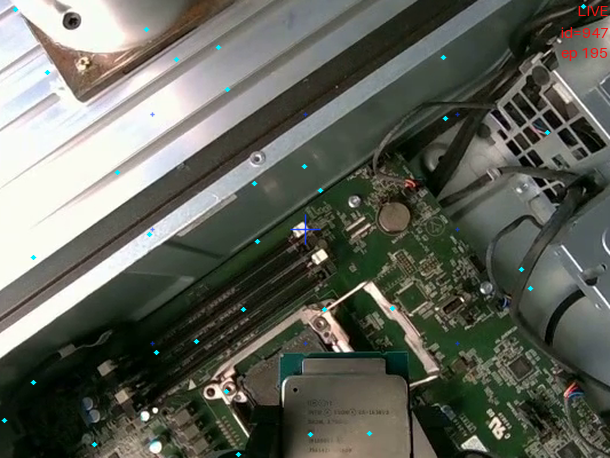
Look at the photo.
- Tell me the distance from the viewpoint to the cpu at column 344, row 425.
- 5.7 inches.
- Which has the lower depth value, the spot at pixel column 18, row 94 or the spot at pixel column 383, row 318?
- The spot at pixel column 383, row 318.
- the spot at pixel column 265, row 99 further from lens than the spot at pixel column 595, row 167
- Yes.
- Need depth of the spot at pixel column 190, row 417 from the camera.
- 11.2 inches.
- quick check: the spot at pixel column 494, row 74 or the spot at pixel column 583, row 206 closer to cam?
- The spot at pixel column 583, row 206.
